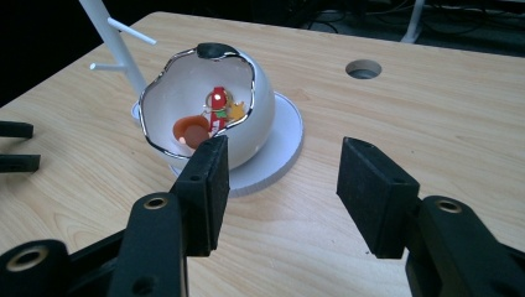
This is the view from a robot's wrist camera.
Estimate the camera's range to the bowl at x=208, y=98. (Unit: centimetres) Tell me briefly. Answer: The camera sees the bowl at x=208, y=98 at a depth of 32.4 centimetres.
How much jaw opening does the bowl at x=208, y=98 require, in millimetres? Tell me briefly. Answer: The physical width of the bowl at x=208, y=98 comes out to 119 millimetres.
